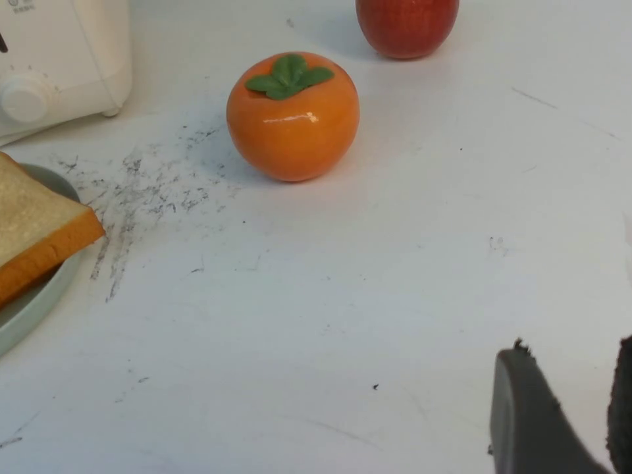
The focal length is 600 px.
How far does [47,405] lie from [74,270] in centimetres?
8.6

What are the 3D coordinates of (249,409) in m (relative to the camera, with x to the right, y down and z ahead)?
(-0.029, 0.074, 0.256)

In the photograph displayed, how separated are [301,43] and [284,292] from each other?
11.77 inches

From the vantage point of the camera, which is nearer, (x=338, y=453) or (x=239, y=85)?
(x=338, y=453)

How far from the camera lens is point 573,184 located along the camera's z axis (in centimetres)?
33.3

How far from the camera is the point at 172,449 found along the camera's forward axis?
24.8cm

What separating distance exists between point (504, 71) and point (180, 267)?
276mm

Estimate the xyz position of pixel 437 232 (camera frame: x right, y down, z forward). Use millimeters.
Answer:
(66, -2, 320)

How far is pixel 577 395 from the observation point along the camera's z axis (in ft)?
0.775

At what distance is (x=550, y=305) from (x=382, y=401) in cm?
9.2

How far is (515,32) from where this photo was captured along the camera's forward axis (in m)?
0.483

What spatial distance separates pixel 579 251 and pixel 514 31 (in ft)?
0.852

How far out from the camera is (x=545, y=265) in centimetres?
29.1

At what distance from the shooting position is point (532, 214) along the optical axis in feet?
1.050

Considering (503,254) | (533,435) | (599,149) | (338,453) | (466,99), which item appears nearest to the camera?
(533,435)

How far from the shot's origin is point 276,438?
243mm

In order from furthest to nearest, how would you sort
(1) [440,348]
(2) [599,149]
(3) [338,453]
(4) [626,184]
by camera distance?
(2) [599,149] → (4) [626,184] → (1) [440,348] → (3) [338,453]

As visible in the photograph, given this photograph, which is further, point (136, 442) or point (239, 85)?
point (239, 85)

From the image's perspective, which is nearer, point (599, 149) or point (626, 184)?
point (626, 184)

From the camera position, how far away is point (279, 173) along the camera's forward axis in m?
0.357

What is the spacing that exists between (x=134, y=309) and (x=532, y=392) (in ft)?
0.837

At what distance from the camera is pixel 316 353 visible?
0.894 ft

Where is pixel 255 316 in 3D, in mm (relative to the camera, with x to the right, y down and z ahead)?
(-30, 39, 296)
